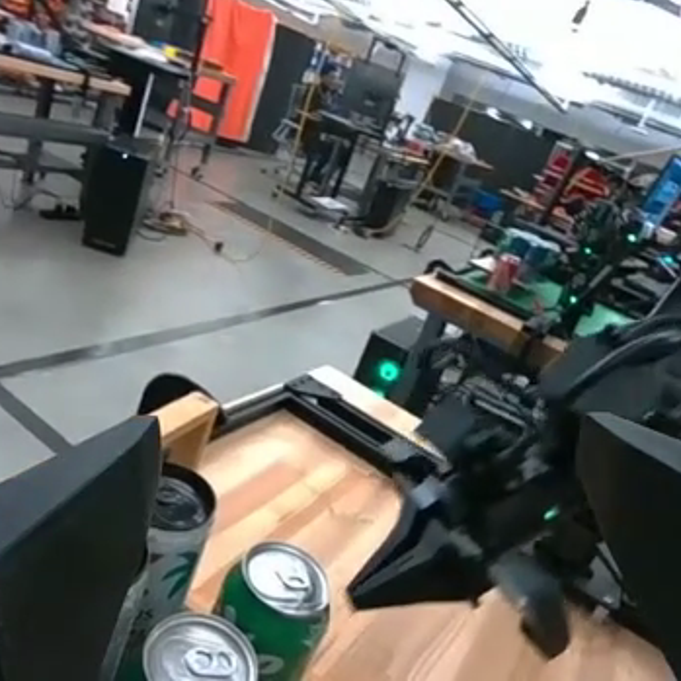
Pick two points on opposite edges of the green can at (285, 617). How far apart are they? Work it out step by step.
True size ≈ 6.2 cm
Endpoints: (222, 585), (323, 636)
Size in pixels = √((323 - 222)² + (636 - 585)²) = 113 px
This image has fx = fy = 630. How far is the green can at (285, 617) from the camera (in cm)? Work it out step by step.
Distance from the camera = focal length · true size / size in pixels = 630 · 6.2 / 113 = 34.6 cm
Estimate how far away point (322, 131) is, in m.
5.47
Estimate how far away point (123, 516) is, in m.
0.09
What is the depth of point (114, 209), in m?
3.47
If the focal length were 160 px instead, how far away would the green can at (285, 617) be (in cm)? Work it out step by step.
Distance from the camera = focal length · true size / size in pixels = 160 · 6.2 / 113 = 8.8 cm
